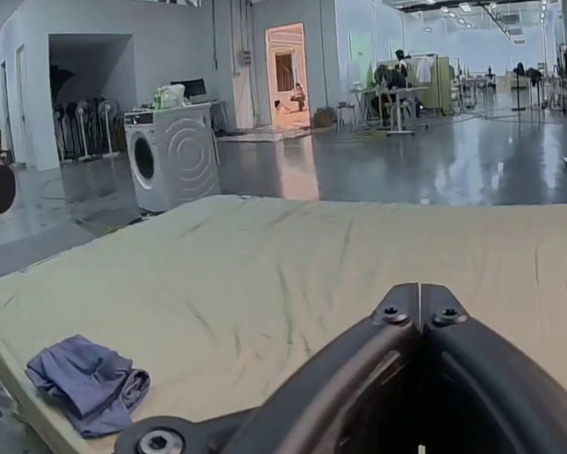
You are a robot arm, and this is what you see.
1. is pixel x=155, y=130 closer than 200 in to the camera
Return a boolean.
True
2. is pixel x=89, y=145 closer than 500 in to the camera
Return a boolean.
True
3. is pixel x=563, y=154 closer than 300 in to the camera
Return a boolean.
True
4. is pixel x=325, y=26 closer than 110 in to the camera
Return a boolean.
False
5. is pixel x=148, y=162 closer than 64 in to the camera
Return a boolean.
False
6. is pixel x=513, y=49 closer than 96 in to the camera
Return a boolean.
False
